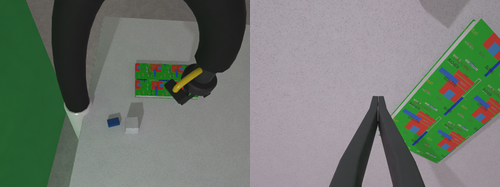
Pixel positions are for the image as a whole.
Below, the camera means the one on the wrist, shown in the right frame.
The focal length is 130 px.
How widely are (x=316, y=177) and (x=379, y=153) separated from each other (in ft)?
0.501

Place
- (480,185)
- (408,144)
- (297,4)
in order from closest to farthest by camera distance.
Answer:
(297,4)
(408,144)
(480,185)

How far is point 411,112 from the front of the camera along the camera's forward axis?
214mm

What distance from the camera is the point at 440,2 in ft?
0.533

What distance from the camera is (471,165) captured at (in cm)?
30.4

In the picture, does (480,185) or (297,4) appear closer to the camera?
(297,4)

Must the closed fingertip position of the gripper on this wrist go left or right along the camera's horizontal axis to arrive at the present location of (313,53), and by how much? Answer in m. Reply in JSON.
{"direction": "left", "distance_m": 0.087}

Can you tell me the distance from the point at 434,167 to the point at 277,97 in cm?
34.0

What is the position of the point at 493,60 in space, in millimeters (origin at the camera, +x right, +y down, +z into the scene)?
(164, -46, 184)

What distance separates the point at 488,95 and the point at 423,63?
11.8 cm

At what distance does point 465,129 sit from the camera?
0.237 metres

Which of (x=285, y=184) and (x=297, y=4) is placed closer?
(x=297, y=4)

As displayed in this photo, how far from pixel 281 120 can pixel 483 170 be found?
0.446 m

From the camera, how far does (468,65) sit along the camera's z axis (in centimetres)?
18.5

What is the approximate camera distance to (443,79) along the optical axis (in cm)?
19.3

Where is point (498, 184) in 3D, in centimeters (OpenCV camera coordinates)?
(32.1, 23.8, 34.7)

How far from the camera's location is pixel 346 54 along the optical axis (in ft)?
0.598

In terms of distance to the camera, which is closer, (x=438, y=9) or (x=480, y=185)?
(x=438, y=9)

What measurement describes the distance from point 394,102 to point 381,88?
1.31 inches

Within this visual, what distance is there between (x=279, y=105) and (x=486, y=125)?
14.49 inches

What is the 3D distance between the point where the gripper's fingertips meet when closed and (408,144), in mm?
147

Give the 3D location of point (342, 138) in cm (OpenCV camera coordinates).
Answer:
(-6.0, 8.4, 24.7)

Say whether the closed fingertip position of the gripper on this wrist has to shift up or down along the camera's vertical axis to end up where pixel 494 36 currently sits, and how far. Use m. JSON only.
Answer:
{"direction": "up", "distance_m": 0.085}

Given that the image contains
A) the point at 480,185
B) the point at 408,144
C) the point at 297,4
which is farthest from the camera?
the point at 480,185

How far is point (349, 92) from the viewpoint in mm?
207

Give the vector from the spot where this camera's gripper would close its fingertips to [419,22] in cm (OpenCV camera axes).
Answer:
(5.5, -10.3, 3.3)

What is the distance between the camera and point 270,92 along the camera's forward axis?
0.655 ft
